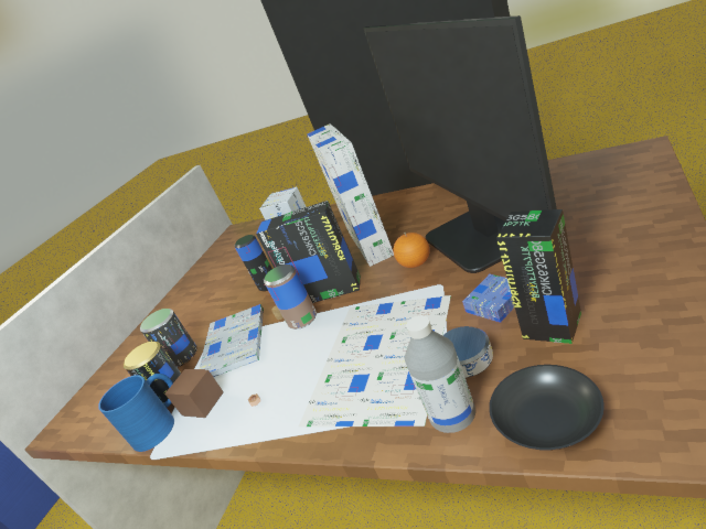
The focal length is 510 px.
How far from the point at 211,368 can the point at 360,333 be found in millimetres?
308

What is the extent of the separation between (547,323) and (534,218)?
159 millimetres

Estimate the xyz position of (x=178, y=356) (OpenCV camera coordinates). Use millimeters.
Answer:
(-365, 192, 1075)

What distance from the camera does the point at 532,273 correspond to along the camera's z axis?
715 millimetres

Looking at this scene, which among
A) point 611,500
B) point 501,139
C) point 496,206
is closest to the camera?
point 501,139

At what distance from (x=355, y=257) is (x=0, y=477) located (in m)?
1.427

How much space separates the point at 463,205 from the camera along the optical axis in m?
1.234

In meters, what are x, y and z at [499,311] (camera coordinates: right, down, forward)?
(0.238, 0.076, 0.839)

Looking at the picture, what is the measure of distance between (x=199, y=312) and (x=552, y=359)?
847 mm

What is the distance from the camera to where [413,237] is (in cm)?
105.1

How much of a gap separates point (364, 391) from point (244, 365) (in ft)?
0.961

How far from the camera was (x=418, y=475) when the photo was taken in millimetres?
682

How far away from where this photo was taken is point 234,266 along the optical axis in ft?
4.662

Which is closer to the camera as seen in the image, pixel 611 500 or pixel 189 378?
pixel 189 378

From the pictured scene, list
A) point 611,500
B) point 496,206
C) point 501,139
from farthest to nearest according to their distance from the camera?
1. point 611,500
2. point 496,206
3. point 501,139

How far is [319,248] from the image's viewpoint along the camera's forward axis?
3.402ft

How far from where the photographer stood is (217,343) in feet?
3.560

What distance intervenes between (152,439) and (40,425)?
0.357 metres

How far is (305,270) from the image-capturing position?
3.500ft

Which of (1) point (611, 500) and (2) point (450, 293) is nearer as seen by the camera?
(2) point (450, 293)

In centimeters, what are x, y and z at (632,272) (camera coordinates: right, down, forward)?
(45.3, 1.3, 83.4)

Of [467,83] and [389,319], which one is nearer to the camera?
[467,83]

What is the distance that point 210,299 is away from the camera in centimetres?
130.5
